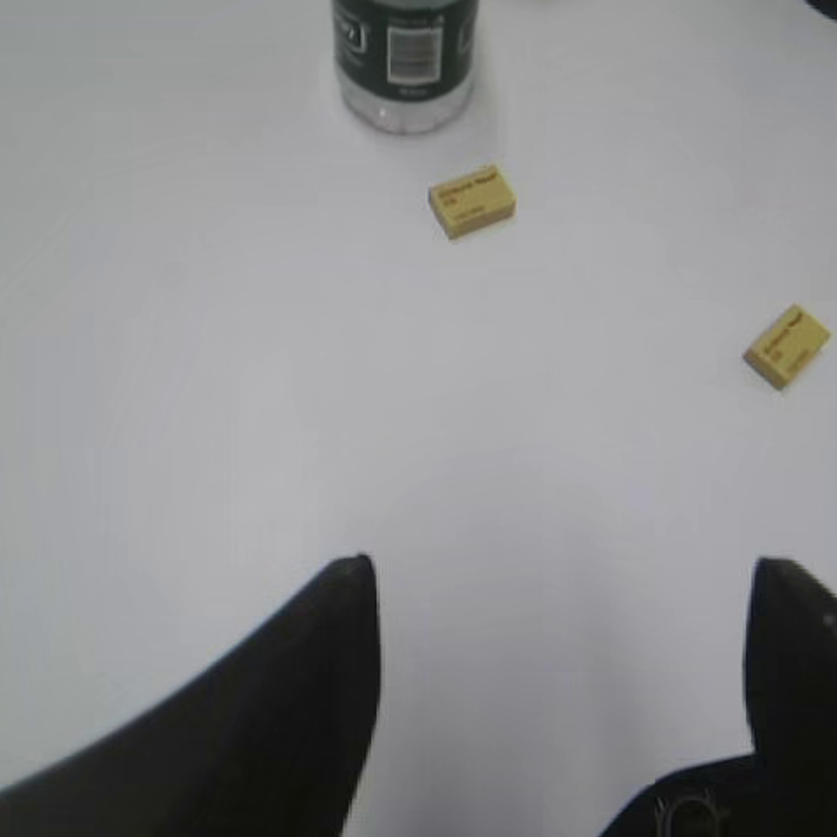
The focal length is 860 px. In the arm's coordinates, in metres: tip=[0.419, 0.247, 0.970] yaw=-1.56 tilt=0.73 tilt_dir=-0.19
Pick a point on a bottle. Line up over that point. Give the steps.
Bottle: pixel (405, 51)
Going straight down, the gripper lands at: (449, 669)
Error right in the picture ~ -0.031 m
Error up in the picture ~ 0.219 m
Picture right, in the arm's axes = (cos(yaw), sin(yaw)) = (cos(-1.56), sin(-1.56)) = (0.011, -1.000)
Picture up, in the arm's axes = (-sin(yaw), cos(yaw)) = (1.000, 0.011)
Move = error right * picture right + error up * picture up = -0.031 * (0.011, -1.000) + 0.219 * (1.000, 0.011) = (0.219, 0.033) m
Goal = tip + move = (0.419, 0.247) + (0.219, 0.033) = (0.638, 0.280) m
Length of the move = sqrt(0.219**2 + 0.033**2) = 0.221 m
Lined up to begin with (within 0.02 m)? 0.221 >= 0.02, so no
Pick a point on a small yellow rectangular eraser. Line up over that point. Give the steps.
Small yellow rectangular eraser: pixel (478, 200)
Going straight down, the gripper lands at: (449, 669)
Error right in the picture ~ 0.003 m
Error up in the picture ~ 0.187 m
Picture right, in the arm's axes = (cos(yaw), sin(yaw)) = (cos(-1.56), sin(-1.56)) = (0.011, -1.000)
Picture up, in the arm's axes = (-sin(yaw), cos(yaw)) = (1.000, 0.011)
Move = error right * picture right + error up * picture up = 0.003 * (0.011, -1.000) + 0.187 * (1.000, 0.011) = (0.187, -0.001) m
Goal = tip + move = (0.419, 0.247) + (0.187, -0.001) = (0.606, 0.246) m
Length of the move = sqrt(0.187**2 + (-0.001)**2) = 0.187 m
Lined up to begin with (within 0.02 m)? 0.187 >= 0.02, so no
